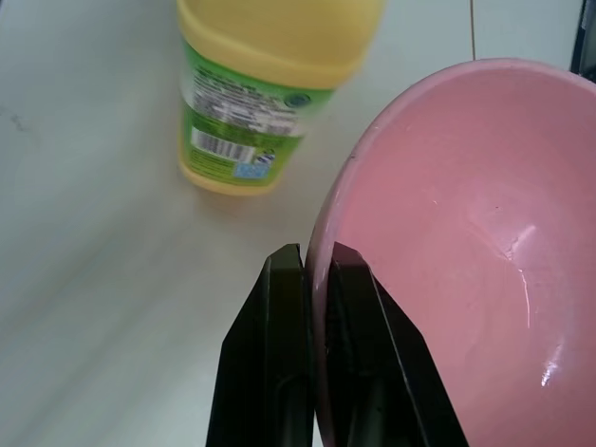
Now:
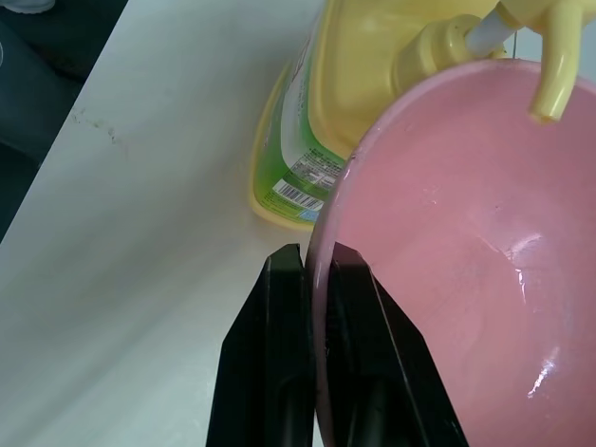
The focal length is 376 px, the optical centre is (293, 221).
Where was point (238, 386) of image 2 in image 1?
on the gripper
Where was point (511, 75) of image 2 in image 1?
moved
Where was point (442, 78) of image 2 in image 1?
moved
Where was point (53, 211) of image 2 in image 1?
out of view
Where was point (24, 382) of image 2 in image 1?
out of view
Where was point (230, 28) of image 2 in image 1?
out of view
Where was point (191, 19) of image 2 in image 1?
out of view
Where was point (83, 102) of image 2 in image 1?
out of view
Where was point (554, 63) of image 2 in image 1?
out of view
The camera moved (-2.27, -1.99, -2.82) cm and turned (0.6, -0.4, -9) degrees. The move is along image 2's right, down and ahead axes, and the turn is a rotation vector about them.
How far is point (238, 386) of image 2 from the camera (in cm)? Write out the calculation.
In image 1: it moves with the camera, so can't triangulate
Estimated depth ≈ 5.9 cm
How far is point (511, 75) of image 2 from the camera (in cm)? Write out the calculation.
In image 1: it moved, so can't triangulate
Estimated depth ≈ 9.3 cm
